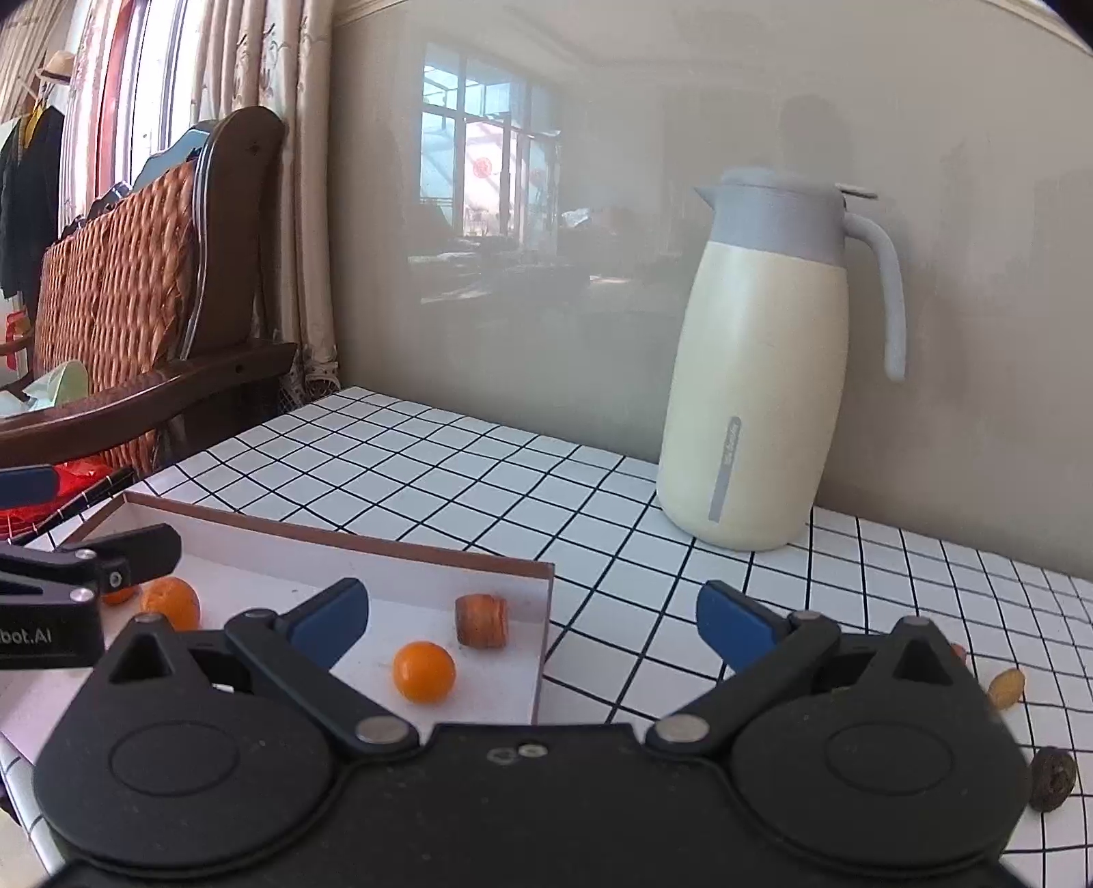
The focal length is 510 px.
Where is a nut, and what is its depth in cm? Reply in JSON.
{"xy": [479, 615], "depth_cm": 26.0}
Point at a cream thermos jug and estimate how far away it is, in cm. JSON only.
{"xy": [760, 358], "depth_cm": 30.3}
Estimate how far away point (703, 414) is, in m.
0.34
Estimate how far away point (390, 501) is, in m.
0.41
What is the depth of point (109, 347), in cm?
62.8
